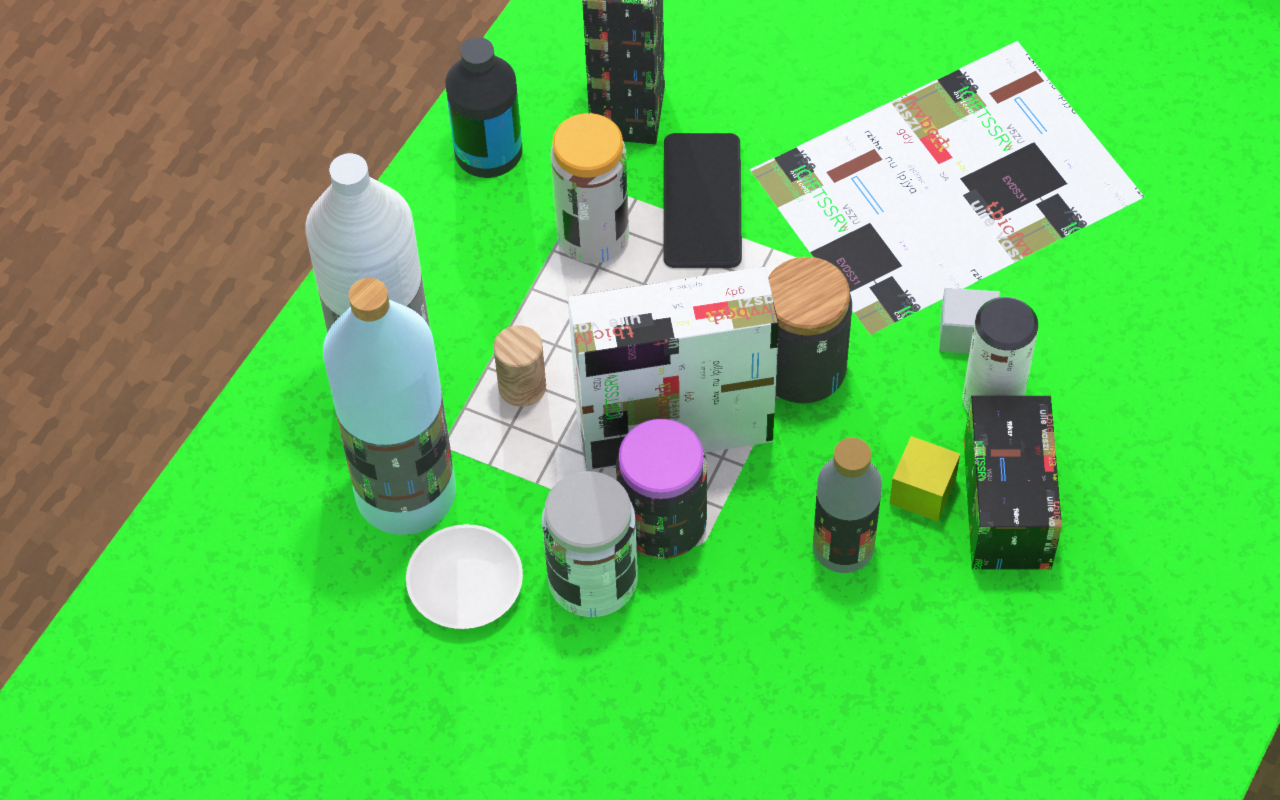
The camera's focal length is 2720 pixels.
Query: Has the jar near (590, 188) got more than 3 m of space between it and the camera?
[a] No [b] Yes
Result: [a]
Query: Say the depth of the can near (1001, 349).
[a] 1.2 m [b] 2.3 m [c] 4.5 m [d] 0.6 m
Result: [b]
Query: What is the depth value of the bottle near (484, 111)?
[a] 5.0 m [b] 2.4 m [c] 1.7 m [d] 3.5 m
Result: [b]
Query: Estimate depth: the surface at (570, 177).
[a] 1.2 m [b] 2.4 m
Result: [b]
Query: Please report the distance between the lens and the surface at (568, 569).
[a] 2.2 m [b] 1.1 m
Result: [a]
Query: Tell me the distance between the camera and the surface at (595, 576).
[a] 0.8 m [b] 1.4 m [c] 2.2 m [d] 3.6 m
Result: [c]
